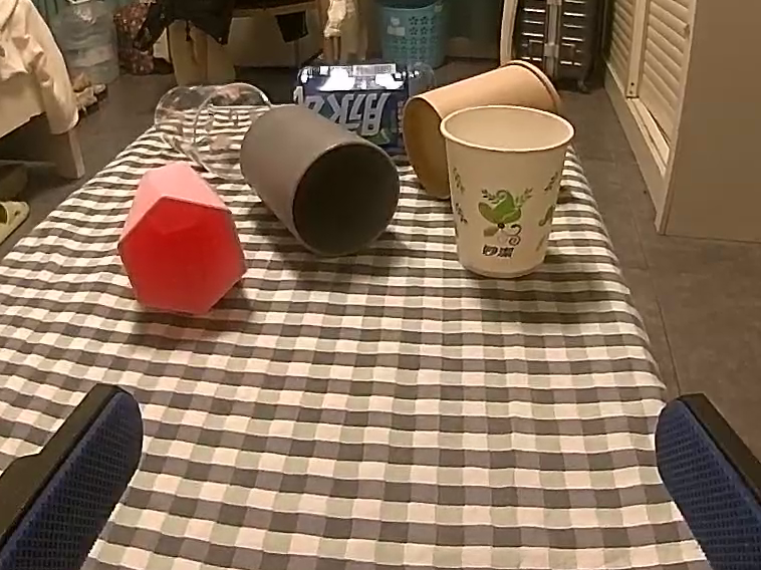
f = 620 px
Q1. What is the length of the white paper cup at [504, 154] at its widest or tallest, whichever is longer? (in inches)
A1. 3.9 inches

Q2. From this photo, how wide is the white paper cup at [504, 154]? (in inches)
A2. 2.2 inches

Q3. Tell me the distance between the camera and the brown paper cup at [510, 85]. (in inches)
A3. 16.3 inches

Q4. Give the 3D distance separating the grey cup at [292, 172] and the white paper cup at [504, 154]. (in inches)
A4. 4.6 inches

